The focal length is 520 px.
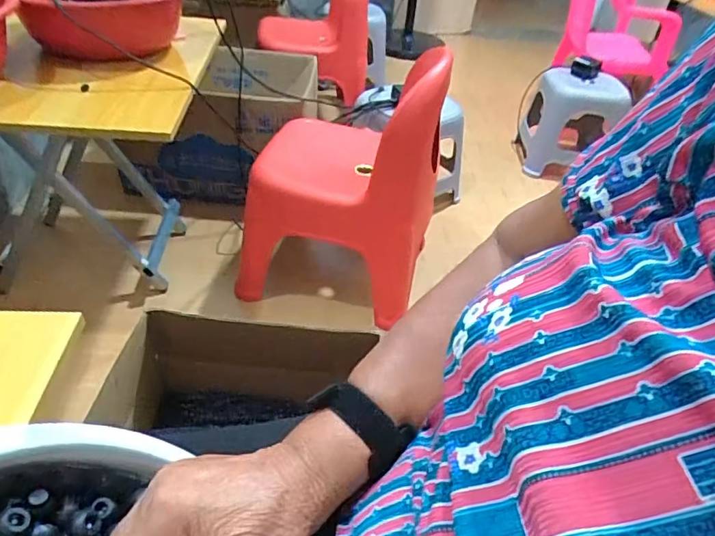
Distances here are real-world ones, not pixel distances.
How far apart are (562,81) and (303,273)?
3.837ft

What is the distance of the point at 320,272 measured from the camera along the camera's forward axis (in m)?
1.22

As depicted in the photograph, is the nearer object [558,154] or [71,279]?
[71,279]

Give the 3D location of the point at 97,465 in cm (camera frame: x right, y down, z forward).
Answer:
(-15.9, 12.1, 31.6)

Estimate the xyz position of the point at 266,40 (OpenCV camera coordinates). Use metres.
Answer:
(-0.287, -0.716, 1.628)

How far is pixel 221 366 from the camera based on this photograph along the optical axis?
0.86m

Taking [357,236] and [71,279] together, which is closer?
[357,236]

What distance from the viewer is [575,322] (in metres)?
0.19

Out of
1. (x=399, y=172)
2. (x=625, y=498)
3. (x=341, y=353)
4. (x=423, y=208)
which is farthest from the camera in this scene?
(x=423, y=208)

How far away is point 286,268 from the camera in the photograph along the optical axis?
1.17 m

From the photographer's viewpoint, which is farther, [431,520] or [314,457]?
[314,457]

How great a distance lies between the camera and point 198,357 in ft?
2.77

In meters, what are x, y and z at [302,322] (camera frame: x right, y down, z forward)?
(-0.132, 0.130, 1.238)

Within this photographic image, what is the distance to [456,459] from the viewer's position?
0.21 meters

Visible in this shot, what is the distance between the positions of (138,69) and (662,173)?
33.06 inches

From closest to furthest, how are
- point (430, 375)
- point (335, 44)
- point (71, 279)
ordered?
point (430, 375), point (71, 279), point (335, 44)

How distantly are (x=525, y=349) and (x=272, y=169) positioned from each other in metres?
0.88

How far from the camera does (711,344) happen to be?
0.16 metres

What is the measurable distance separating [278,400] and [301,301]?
374 mm

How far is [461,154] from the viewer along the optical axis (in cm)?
159.3

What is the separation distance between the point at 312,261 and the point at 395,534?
3.116ft

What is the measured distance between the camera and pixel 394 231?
1.15 metres

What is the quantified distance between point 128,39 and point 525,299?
0.95 meters
